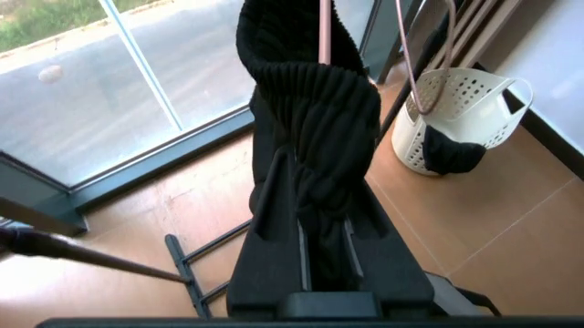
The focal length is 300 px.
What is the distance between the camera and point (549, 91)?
132.8 cm

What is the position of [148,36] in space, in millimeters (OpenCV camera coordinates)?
(-414, -384, 866)

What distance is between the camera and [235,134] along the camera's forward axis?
137.7 cm

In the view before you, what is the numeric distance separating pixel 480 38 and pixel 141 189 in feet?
5.33

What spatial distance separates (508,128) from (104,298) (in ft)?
5.45

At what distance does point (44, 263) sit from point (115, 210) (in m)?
0.32

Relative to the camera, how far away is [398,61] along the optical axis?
167.4 centimetres

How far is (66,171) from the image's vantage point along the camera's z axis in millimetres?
1179

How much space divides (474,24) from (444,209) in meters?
0.81

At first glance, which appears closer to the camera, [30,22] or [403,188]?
[30,22]

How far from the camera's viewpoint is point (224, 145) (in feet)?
4.52

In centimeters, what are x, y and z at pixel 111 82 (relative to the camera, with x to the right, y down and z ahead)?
(-56.8, -27.1, 94.2)

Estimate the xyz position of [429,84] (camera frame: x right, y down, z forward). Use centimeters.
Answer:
(62.2, -36.4, 129.9)

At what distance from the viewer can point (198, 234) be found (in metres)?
1.22

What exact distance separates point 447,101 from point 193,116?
117.2cm

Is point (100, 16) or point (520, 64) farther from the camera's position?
point (520, 64)

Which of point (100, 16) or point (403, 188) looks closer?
point (100, 16)

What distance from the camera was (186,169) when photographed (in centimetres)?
132.2

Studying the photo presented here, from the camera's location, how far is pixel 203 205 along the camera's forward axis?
1264 mm

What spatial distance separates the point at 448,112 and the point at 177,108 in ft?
4.09

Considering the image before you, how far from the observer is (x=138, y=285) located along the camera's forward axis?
1.13 m
